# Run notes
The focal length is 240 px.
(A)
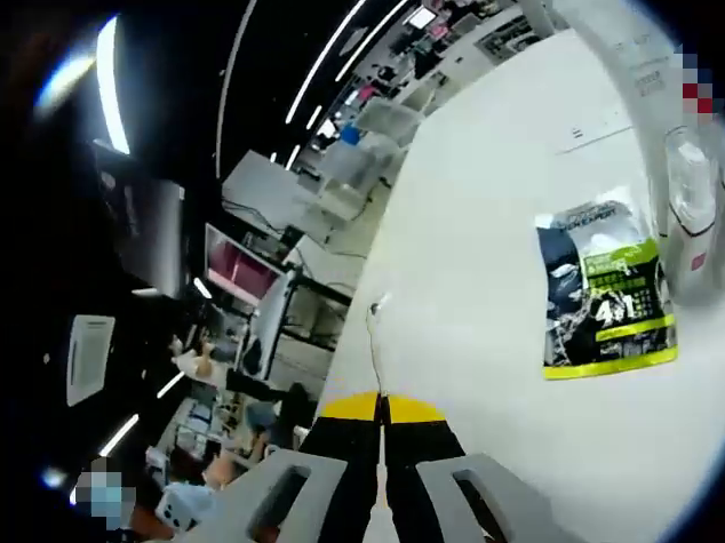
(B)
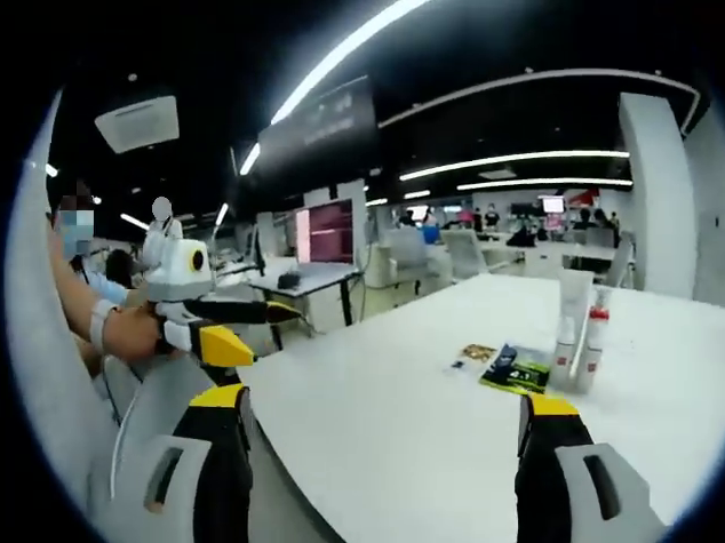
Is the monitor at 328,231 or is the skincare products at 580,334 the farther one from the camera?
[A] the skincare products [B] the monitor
B
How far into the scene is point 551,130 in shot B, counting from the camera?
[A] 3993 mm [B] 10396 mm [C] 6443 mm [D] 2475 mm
D
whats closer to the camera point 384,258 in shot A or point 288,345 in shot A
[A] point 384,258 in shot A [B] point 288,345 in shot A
A
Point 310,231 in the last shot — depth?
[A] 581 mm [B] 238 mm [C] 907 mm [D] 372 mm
C
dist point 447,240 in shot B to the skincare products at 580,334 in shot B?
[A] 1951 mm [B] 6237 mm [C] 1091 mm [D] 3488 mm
A
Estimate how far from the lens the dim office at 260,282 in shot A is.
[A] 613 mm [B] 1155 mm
A
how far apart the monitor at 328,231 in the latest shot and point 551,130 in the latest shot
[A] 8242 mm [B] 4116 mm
B
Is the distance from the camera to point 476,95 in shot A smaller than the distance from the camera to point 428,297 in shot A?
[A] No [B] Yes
A
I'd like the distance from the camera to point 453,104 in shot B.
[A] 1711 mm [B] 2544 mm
B
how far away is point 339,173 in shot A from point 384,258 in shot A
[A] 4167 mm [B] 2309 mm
B
